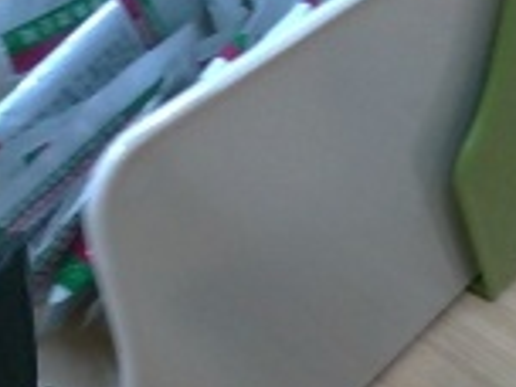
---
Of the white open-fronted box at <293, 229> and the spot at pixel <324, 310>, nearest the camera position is the white open-fronted box at <293, 229>.
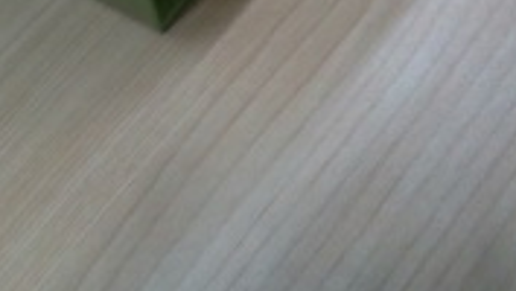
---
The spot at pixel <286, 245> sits 14.9 cm from the camera.
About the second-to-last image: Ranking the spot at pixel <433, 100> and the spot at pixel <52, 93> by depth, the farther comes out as the spot at pixel <52, 93>.
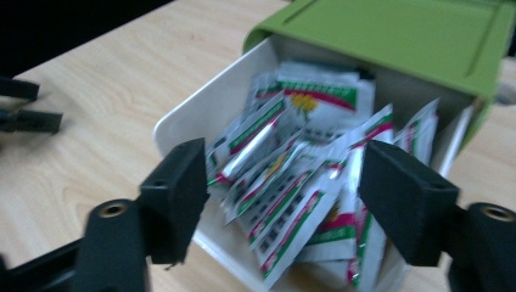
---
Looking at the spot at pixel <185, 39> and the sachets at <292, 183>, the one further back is the spot at pixel <185, 39>.
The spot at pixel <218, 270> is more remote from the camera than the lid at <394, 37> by 3.5 cm.
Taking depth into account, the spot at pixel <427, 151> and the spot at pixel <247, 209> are 11.2 cm apart.
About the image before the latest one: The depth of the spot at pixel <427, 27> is 16.4 cm.
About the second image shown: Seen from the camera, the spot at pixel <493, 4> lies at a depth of 16.1 cm.
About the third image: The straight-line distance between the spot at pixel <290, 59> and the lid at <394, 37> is 7.1 cm.
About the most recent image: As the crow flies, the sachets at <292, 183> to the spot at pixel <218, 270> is 9.4 cm.
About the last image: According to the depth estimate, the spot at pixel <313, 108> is 20.2 cm from the camera.
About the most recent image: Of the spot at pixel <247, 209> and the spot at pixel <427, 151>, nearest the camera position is the spot at pixel <427, 151>.
